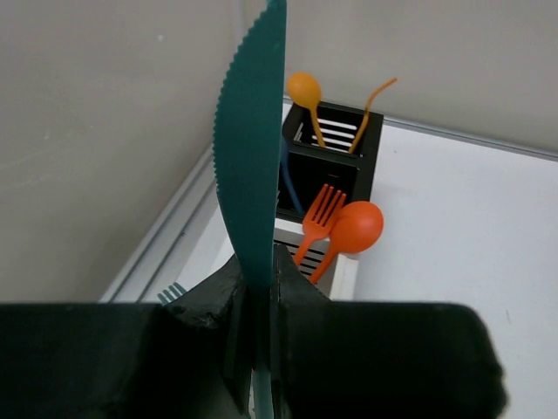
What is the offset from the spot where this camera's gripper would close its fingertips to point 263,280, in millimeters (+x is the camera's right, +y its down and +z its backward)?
(2, 3, 51)

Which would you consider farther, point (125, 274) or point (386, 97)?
point (386, 97)

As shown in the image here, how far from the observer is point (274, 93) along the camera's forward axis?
0.228ft

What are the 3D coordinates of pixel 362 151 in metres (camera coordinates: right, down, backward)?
(0.085, -0.062, -0.350)

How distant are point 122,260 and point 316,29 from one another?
482mm

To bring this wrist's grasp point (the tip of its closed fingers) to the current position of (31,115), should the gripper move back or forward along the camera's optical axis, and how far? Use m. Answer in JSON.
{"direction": "forward", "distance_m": 0.130}

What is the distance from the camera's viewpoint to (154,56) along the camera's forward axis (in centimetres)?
41.3

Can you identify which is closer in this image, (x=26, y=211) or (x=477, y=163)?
(x=26, y=211)

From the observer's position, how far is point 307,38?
1.970ft

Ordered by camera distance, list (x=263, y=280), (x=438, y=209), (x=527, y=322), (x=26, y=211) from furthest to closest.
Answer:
(x=438, y=209), (x=527, y=322), (x=26, y=211), (x=263, y=280)

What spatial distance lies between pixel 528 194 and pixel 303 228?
1.393ft

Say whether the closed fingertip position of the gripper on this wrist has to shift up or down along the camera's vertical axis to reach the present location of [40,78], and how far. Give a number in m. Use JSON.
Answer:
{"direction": "up", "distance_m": 0.127}

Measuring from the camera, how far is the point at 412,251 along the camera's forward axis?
429 millimetres

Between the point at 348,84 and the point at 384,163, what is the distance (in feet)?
0.640

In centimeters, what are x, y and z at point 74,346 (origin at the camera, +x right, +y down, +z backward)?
(-1.9, 1.3, -3.2)

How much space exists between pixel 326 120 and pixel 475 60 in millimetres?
314

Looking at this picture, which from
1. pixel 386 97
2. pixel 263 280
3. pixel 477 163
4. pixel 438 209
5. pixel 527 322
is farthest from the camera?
pixel 386 97

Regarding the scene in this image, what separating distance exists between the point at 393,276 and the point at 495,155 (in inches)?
12.64

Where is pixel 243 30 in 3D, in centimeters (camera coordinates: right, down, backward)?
(-6.5, -33.4, -62.7)

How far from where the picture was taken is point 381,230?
0.256 m

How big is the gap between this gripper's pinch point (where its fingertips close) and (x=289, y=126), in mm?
248

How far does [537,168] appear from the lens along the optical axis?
547 millimetres

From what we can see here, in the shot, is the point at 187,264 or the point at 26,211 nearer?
the point at 26,211

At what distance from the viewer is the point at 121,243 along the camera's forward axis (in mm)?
432

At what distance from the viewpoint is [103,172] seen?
0.375 metres

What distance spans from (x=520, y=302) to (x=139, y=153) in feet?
1.600

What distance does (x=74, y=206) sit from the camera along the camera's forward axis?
0.346 metres
